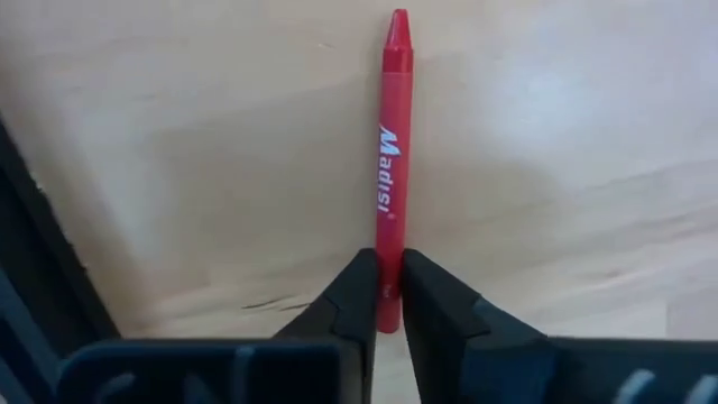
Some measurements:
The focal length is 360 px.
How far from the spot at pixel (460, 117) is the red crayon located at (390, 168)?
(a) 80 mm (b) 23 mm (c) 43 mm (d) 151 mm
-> b
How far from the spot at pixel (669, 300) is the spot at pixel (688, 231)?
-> 25 mm
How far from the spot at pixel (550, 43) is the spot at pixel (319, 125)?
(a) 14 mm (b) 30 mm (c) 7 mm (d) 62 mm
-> d
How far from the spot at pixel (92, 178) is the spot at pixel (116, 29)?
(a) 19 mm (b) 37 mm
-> b
